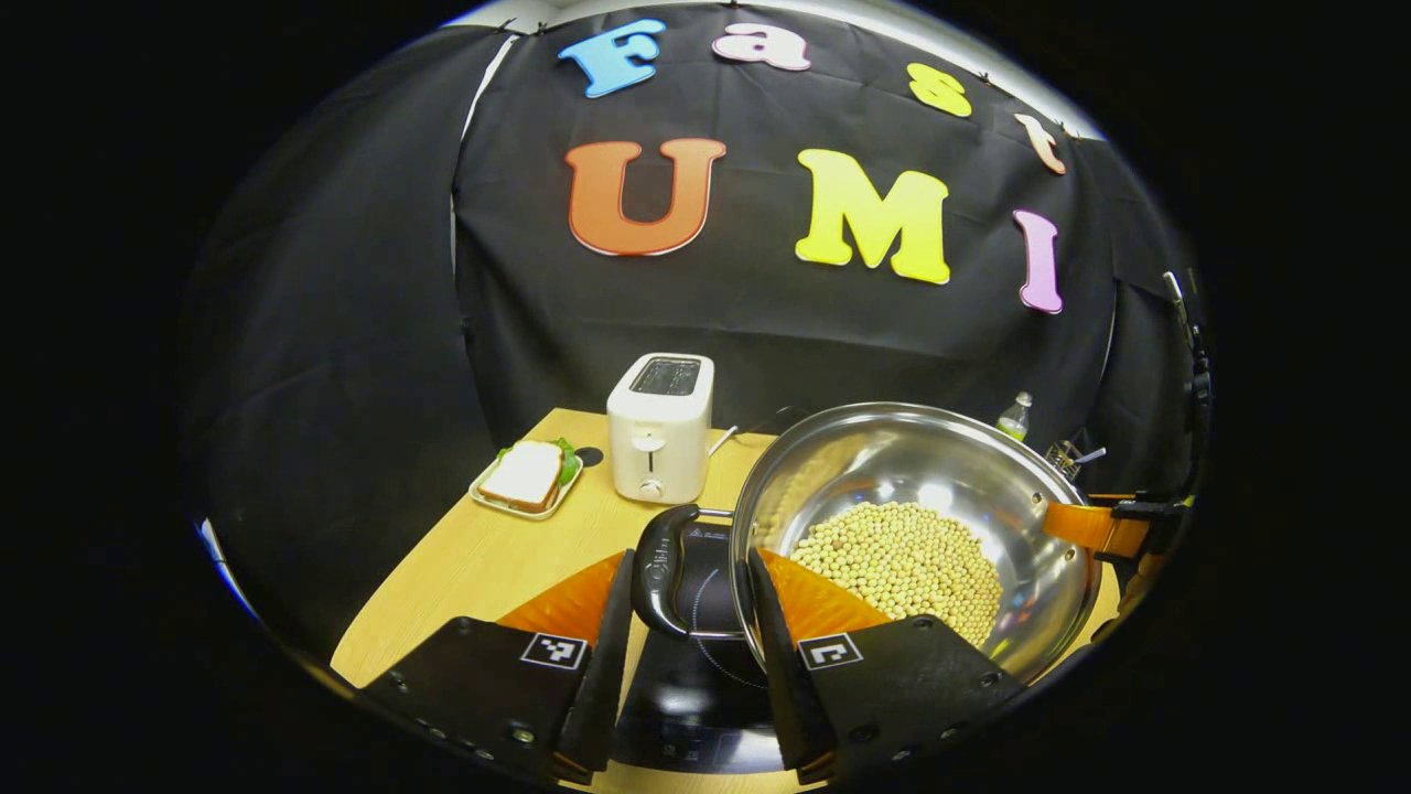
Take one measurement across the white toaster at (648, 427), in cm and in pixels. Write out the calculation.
Physical span ≈ 11.5 cm
Opposite edges: (608, 425), (709, 430)
Span in pixels = √((709 − 608)² + (430 − 425)²) = 101 px
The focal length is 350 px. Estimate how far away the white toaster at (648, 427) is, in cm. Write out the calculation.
Distance from the camera = focal length × physical span ÷ span in pixels = 350 × 11.5 ÷ 101 = 39.9 cm
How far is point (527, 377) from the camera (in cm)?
68.2
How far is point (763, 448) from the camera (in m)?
0.581
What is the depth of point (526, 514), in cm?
37.2
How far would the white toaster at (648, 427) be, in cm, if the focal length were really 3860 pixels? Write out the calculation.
Distance from the camera = focal length × physical span ÷ span in pixels = 3860 × 11.5 ÷ 101 = 439.5 cm
